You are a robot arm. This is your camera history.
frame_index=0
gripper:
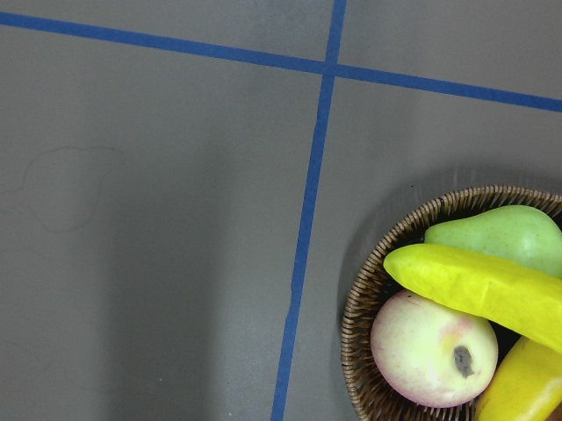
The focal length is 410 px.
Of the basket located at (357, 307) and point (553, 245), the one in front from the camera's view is point (553, 245).
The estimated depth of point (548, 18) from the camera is 330mm.
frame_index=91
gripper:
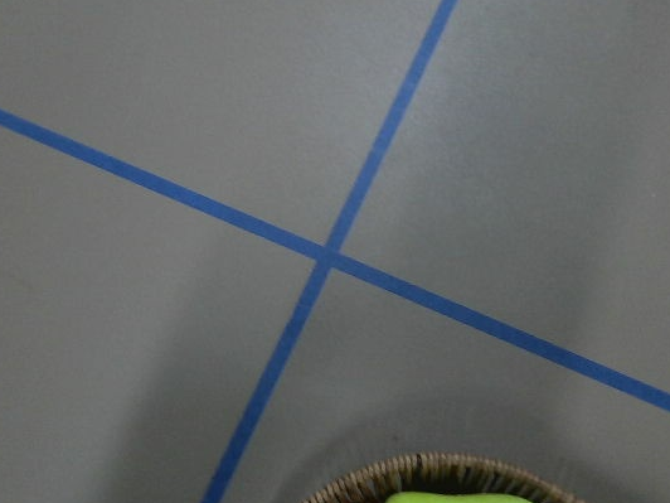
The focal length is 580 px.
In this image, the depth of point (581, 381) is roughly 341mm.
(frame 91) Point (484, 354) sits 342mm from the camera.
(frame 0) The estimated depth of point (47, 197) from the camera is 325mm.
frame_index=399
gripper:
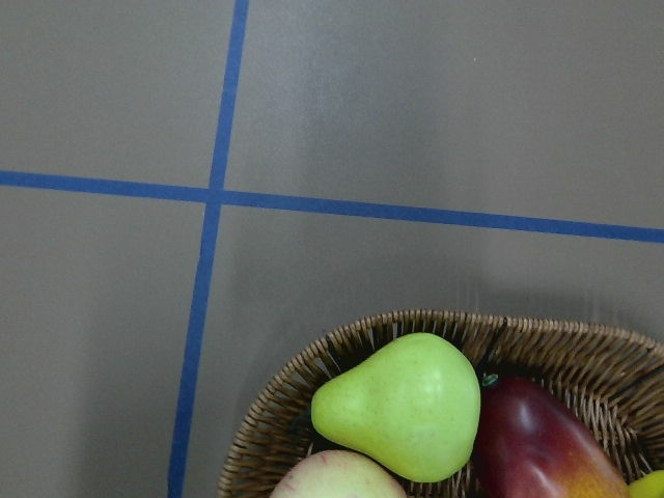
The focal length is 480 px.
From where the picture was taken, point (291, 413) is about 271mm away.
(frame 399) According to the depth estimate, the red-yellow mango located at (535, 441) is 238mm from the camera.
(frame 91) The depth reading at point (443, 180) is 365mm.
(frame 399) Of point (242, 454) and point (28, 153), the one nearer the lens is point (242, 454).
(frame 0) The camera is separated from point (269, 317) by 334mm.
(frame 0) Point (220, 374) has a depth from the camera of 334mm.
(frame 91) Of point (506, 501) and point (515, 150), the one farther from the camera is point (515, 150).
